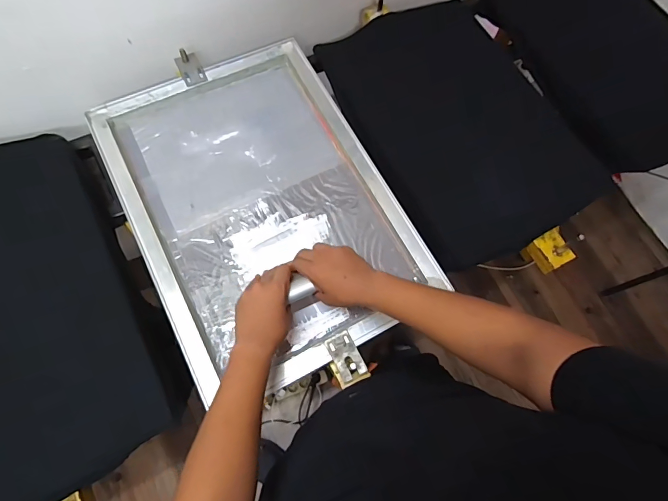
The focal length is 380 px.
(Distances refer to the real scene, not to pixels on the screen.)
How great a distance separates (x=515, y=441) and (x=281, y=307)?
34.4 centimetres

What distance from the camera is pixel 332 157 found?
2.605 feet

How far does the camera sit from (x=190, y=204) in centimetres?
76.3

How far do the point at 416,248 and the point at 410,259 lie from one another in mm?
26

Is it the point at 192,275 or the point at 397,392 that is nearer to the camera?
the point at 397,392

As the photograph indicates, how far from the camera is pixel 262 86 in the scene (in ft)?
2.82

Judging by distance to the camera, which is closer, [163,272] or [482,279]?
[163,272]

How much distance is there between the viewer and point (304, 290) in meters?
0.62

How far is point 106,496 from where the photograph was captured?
1314 millimetres

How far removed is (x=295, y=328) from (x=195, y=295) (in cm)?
19.3

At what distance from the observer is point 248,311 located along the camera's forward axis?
0.55 m

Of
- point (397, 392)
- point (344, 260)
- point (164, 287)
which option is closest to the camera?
point (397, 392)

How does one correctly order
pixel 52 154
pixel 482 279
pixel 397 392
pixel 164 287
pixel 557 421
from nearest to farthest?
pixel 557 421, pixel 397 392, pixel 164 287, pixel 52 154, pixel 482 279

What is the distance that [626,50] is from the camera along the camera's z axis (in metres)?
1.01

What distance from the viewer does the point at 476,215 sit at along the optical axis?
1.44 metres

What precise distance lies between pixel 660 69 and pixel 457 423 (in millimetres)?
1079

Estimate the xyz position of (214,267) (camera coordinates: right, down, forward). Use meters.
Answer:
(-0.222, 0.033, 0.722)

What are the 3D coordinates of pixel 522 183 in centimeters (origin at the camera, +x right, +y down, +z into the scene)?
(63.0, -22.3, 125.1)

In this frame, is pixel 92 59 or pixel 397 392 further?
pixel 92 59

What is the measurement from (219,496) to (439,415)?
0.25m

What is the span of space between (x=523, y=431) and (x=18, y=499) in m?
0.75

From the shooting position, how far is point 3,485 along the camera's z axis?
602 millimetres

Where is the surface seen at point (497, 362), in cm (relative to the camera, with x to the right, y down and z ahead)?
(19.1, 13.2, 43.3)
